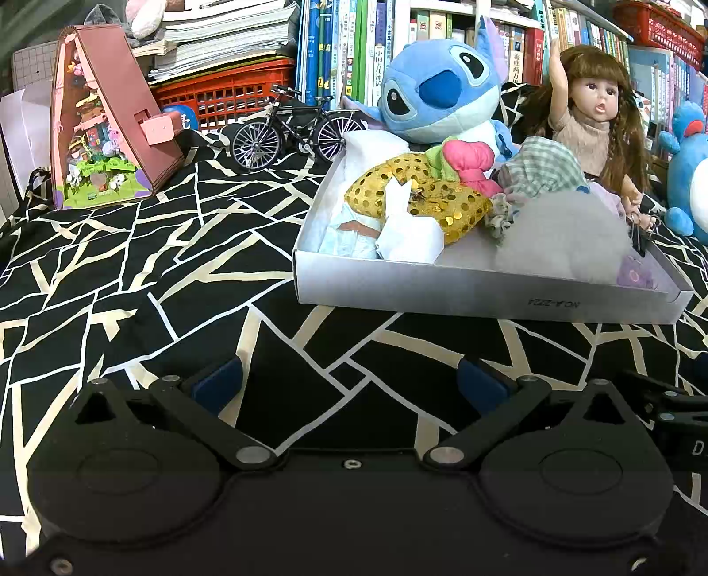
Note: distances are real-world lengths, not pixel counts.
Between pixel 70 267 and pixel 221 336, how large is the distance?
0.626 ft

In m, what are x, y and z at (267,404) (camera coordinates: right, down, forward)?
(-0.038, 0.056, 0.136)

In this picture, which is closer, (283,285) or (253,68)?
(283,285)

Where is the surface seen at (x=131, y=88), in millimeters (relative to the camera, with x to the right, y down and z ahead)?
(-278, -240, 295)

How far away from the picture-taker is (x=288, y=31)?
12.86 inches

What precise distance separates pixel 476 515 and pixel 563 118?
1.500 ft

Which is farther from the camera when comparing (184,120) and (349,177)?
(184,120)

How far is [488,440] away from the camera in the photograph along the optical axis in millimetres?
62

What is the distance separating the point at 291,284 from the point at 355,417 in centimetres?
9.7

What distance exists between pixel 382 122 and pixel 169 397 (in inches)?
15.44

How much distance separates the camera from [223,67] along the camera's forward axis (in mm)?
344

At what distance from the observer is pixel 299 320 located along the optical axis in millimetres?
178

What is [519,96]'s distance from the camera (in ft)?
1.23

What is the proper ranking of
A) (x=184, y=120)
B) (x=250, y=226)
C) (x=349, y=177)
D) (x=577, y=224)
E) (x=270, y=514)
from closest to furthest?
(x=270, y=514), (x=577, y=224), (x=250, y=226), (x=349, y=177), (x=184, y=120)

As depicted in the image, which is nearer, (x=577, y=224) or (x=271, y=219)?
(x=577, y=224)

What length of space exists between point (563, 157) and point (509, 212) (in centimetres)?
6.0

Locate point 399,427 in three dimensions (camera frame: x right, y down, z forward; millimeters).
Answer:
(20, 63, 129)

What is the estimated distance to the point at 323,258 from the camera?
0.17 meters

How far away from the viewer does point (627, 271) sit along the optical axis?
16.5cm

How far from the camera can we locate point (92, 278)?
20.4cm

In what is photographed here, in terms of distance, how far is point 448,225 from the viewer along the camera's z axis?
0.21 m

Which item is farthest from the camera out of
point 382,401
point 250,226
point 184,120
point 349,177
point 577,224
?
point 184,120

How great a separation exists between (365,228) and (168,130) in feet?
0.93
